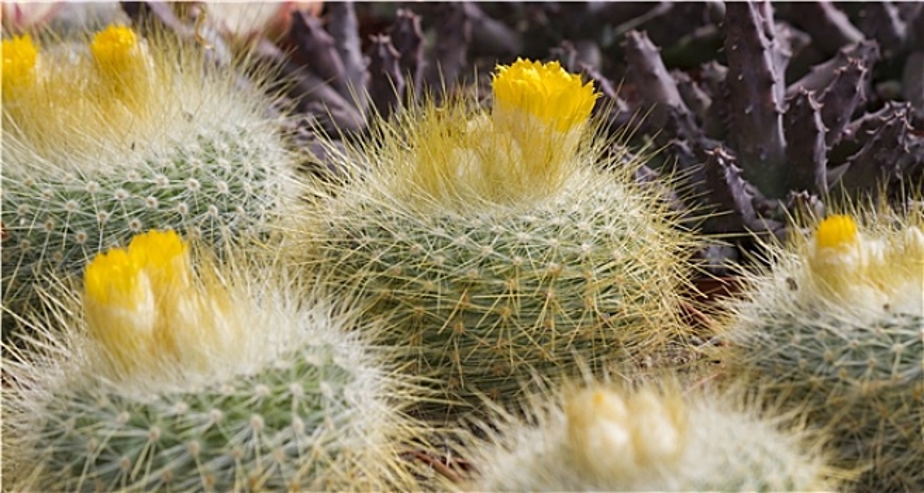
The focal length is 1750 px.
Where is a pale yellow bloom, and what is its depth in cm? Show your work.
Position in the image: (624, 431)
Edge pixels: (568, 431), (686, 431)
Apparent size = 686 − 568 = 118 px
Real size ≈ 2.5 cm
Distance = focal length × real size / apparent size = 1750 × 2.5 / 118 = 37.1 cm
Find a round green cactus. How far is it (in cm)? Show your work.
Position in the image: (499, 241)
Edge pixels: (307, 193), (682, 281)
Apparent size = √((682 − 307)² + (281 − 193)²) = 385 px
Real size ≈ 9.9 cm
Distance = focal length × real size / apparent size = 1750 × 9.9 / 385 = 45.0 cm
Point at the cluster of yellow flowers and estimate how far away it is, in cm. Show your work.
Position in the image: (154, 306)
Edge pixels: (88, 265), (226, 348)
Apparent size = √((226 − 88)² + (348 − 265)²) = 161 px
Real size ≈ 3.6 cm
Distance = focal length × real size / apparent size = 1750 × 3.6 / 161 = 39.1 cm
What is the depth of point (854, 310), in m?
0.406
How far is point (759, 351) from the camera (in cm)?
42.4
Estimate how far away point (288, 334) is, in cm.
40.8
